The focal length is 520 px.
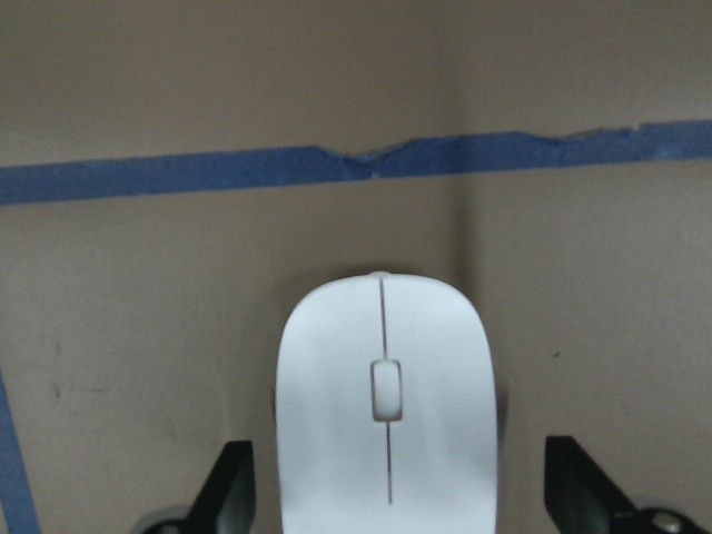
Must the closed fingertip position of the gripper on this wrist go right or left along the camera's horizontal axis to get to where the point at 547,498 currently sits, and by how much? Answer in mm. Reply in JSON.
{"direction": "right", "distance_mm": 42}

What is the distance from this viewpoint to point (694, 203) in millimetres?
144

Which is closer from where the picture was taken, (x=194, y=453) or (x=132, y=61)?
(x=132, y=61)

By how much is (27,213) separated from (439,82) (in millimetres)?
116

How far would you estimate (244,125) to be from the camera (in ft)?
0.446

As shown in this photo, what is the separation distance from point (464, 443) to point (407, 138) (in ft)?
0.276

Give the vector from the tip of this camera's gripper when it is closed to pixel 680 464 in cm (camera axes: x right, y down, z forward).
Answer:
(9.1, 0.5, 0.3)

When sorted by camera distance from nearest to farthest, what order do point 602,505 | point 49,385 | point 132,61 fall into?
point 602,505 → point 132,61 → point 49,385

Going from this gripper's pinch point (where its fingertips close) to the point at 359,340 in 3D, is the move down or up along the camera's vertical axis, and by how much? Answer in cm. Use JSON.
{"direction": "up", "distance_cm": 3.8}

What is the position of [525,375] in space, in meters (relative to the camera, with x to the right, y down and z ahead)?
(0.050, 0.033, 0.155)

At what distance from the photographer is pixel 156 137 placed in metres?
0.136

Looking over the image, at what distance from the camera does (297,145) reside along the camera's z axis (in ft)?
0.452

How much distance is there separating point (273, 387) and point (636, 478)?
119 millimetres

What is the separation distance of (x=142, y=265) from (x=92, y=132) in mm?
37

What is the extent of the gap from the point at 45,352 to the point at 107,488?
0.157 ft

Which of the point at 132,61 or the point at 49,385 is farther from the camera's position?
the point at 49,385

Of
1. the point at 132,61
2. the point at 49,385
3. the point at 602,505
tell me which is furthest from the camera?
the point at 49,385

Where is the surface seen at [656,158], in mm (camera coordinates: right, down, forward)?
(81, -30, 140)

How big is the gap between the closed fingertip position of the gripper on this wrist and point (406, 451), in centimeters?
2.0

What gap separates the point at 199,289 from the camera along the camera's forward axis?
0.147 metres

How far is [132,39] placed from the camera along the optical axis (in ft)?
0.428

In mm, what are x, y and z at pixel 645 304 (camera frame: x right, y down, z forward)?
(84, 11, 150)

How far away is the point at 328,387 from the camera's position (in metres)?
0.138

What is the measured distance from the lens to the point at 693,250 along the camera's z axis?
0.147 metres

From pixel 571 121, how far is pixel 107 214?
12.7cm

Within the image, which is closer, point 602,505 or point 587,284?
point 602,505

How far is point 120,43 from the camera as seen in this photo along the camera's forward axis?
13.1 centimetres
